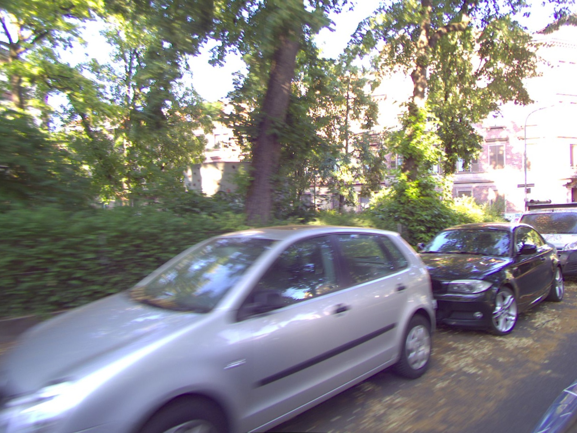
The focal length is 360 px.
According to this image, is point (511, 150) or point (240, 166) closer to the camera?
point (240, 166)

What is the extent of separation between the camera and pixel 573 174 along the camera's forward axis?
31.1 metres

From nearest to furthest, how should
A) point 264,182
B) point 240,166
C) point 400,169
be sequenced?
point 264,182, point 240,166, point 400,169

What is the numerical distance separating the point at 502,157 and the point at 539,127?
3879mm

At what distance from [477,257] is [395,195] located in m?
6.62

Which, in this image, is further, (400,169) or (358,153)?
(358,153)

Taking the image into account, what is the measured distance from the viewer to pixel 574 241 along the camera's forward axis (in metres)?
8.09

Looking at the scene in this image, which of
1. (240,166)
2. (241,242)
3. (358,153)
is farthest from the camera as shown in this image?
(358,153)

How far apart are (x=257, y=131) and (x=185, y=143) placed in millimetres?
18427

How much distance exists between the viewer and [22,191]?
21.0 feet

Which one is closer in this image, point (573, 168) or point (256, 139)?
point (256, 139)

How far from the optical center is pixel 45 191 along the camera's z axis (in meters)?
6.04

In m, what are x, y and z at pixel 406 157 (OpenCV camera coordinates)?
(3.72, -1.79, 11.25)

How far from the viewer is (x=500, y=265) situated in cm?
484

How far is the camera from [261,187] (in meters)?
7.22

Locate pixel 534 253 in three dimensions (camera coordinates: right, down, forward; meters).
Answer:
(3.73, 0.54, 5.45)

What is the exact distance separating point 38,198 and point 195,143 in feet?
57.8

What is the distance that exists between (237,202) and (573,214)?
845 cm

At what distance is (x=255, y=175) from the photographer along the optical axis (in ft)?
23.8

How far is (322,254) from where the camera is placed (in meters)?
4.56

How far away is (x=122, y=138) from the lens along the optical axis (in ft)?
78.0

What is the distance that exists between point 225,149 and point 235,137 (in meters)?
0.37

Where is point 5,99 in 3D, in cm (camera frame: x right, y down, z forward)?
(-418, -167, 525)
